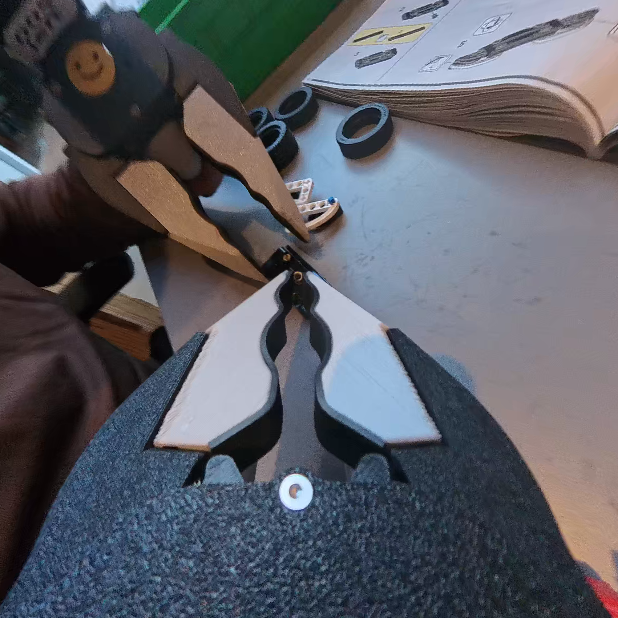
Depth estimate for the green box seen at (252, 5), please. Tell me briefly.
It's roughly 30.0cm from the lens.
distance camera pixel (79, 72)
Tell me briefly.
14.8cm or so.
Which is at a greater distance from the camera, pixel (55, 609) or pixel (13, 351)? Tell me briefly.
Pixel (13, 351).
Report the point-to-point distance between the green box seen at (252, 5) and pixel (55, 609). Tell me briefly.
It's about 44.4cm.
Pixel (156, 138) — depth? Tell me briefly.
Looks like 16.9cm.
